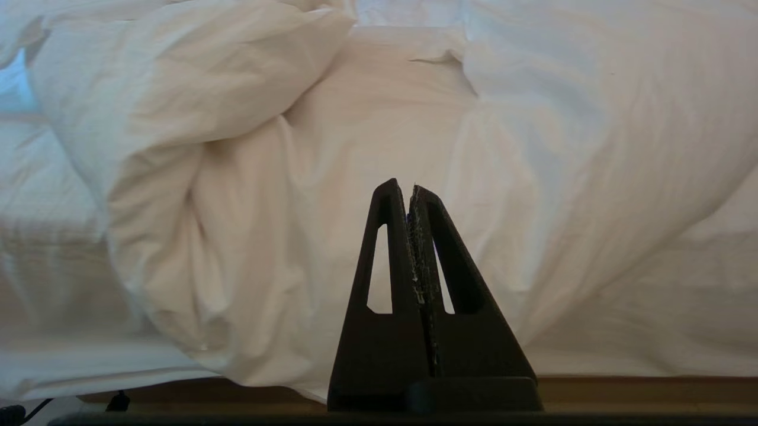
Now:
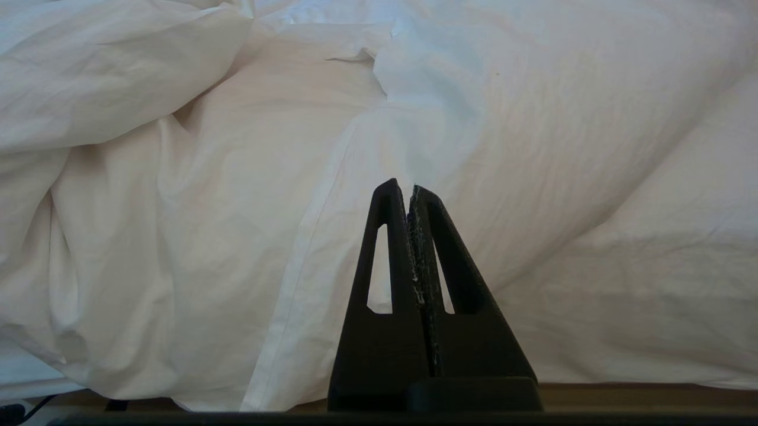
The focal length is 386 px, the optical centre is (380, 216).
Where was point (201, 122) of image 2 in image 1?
[314, 120]
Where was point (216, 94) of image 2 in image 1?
[321, 92]
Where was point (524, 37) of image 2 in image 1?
[628, 39]
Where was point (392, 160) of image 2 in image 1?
[513, 155]
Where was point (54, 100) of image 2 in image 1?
[208, 95]
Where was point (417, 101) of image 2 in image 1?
[523, 100]
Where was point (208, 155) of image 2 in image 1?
[332, 151]
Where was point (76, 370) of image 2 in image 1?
[214, 357]
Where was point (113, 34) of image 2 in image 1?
[253, 33]
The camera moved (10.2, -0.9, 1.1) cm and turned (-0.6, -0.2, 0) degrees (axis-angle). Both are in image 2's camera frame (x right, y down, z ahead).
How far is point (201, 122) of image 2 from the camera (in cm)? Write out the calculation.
Match in image 1: (314, 120)
Lens distortion: small
Without the rotation = (314, 120) rotated by (0.6, 0.2, 0) degrees = (315, 116)
Parallax in x = 315 - 201 = 114 px
Pixels from centre = 315 - 380 = -65 px
Depth = (focal length * move right - pixels from centre * move ahead) / parallax = (386 * 10.2 - (-65) * 1.1) / 114 = (3937.2 - (-71.5)) / 114 = 4008.7 / 114 = 35.2 cm
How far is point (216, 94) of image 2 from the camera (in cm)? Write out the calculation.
Match in image 1: (321, 92)
Lens distortion: small
Without the rotation = (321, 92) rotated by (0.6, 0.2, 0) degrees = (322, 88)
Parallax in x = 322 - 216 = 106 px
Pixels from centre = 322 - 380 = -58 px
Depth = (focal length * move right - pixels from centre * move ahead) / parallax = (386 * 10.2 - (-58) * 1.1) / 106 = (3937.2 - (-63.8)) / 106 = 4001 / 106 = 37.7 cm
